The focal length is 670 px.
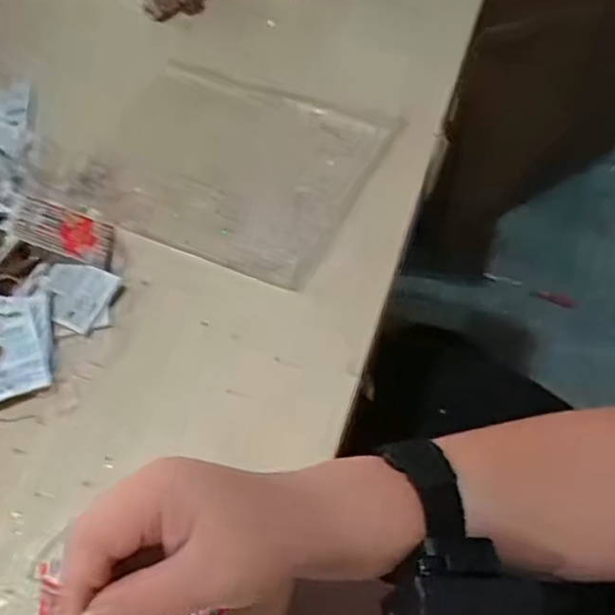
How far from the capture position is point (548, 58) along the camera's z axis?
124.0cm

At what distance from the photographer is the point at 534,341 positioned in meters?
1.207

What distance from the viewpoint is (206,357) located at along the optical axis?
400 mm

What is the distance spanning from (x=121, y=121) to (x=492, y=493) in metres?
0.389

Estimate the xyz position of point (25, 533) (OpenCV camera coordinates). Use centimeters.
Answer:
(-15.0, 12.0, 33.8)

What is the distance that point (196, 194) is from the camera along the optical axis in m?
0.476

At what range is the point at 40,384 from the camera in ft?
1.277

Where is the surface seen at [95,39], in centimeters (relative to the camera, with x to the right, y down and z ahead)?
(-17.9, -22.3, 58.4)

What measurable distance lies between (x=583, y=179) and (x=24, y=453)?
4.228ft

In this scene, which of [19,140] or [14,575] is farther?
[19,140]

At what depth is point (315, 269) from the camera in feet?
1.434

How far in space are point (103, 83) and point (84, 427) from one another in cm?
31.0

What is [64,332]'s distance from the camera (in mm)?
412

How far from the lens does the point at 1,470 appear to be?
36.2 cm

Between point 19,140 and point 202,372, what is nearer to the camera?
point 202,372

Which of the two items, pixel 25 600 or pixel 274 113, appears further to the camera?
pixel 274 113

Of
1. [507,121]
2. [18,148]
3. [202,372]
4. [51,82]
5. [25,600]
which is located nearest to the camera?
[25,600]

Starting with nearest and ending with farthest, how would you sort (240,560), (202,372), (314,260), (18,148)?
(240,560)
(202,372)
(314,260)
(18,148)

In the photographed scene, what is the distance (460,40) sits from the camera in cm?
61.8

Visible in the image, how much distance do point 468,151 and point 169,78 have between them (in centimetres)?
100.7

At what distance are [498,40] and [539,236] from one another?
35.4 centimetres

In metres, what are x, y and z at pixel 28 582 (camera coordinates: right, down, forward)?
(-0.142, 0.140, 0.322)

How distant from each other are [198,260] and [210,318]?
4.9 cm
